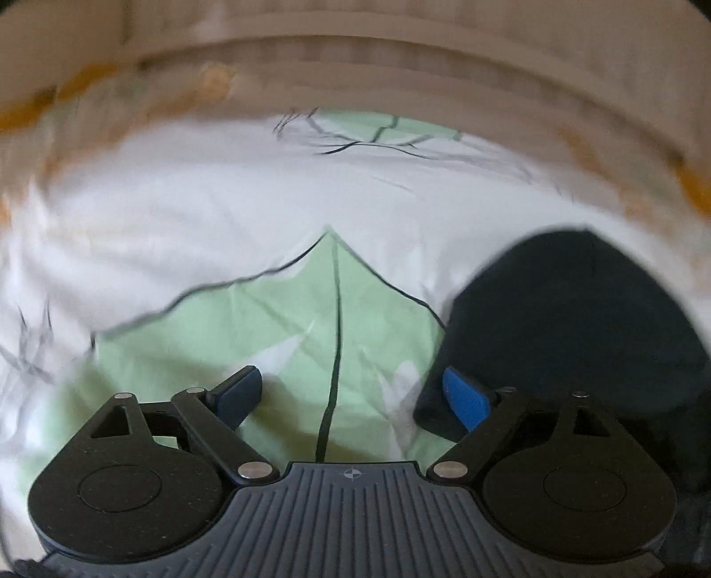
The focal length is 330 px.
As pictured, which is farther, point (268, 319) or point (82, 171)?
point (82, 171)

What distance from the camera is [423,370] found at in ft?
0.452

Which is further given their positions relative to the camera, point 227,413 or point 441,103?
point 441,103

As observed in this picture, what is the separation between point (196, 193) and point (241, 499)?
0.206 m

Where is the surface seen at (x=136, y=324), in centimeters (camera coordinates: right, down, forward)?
(-10.7, 1.3, 13.8)

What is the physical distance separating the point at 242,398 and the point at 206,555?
78mm

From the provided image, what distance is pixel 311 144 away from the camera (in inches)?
12.95

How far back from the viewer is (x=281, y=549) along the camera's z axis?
41 millimetres

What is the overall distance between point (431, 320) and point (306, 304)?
0.062 m

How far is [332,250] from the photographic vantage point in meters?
0.185

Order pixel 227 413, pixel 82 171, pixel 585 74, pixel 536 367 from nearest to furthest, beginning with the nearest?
1. pixel 227 413
2. pixel 536 367
3. pixel 82 171
4. pixel 585 74

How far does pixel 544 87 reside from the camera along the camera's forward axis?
58.5 cm

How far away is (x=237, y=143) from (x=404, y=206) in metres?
0.236

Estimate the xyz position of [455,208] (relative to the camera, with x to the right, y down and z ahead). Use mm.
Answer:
(69, -60, 208)

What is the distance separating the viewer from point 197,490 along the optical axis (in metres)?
0.051

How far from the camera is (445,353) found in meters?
0.144

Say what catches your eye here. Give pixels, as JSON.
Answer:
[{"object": "dark mound", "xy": [577, 320]}]

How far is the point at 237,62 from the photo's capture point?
2.104 ft
